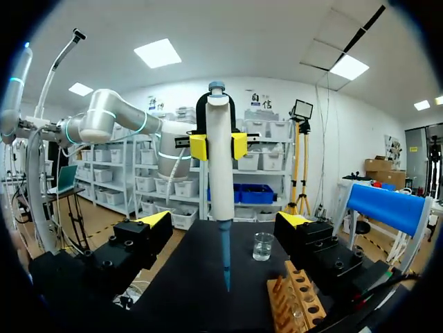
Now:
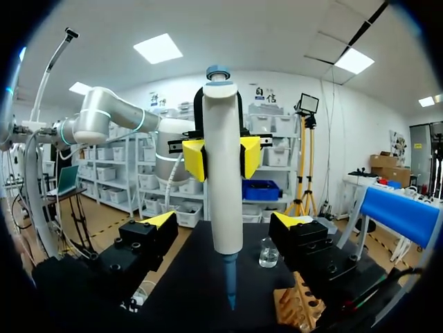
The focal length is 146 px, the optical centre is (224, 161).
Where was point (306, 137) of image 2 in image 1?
[301, 142]
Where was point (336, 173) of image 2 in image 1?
[330, 177]
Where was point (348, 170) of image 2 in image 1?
[342, 174]
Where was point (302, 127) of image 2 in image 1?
[296, 132]
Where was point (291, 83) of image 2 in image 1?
[287, 89]
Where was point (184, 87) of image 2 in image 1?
[181, 93]
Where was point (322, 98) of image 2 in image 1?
[317, 104]
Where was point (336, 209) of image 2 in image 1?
[330, 213]
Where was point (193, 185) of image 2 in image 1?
[189, 188]
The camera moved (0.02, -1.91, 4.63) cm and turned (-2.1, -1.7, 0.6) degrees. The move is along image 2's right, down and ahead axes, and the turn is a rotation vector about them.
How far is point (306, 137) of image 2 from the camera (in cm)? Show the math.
In image 1: (301, 142)
Lens distortion: too large to triangulate
Depth by eye ≈ 213.8 cm
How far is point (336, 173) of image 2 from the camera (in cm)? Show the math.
In image 1: (330, 177)
Lens distortion: too large to triangulate
Depth by eye ≈ 212.5 cm
